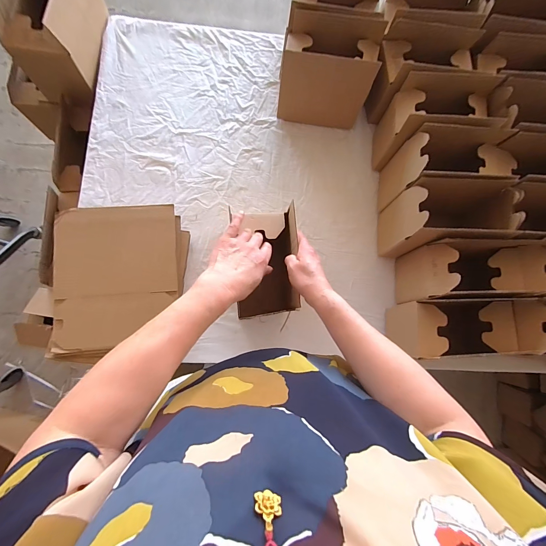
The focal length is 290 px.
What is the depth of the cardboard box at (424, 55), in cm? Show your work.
Opposite edges: (365, 110), (483, 30)
Actual size ≈ 32.3 cm
Size in pixels = √((483 - 365)² + (110 - 30)²) = 143 px
Depth = focal length × actual size / size in pixels = 290 × 32.3 / 143 = 65.5 cm
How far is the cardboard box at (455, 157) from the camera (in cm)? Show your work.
Opposite edges: (379, 172), (507, 137)
Actual size ≈ 29.2 cm
Size in pixels = √((507 - 379)² + (172 - 137)²) = 133 px
Depth = focal length × actual size / size in pixels = 290 × 29.2 / 133 = 63.7 cm
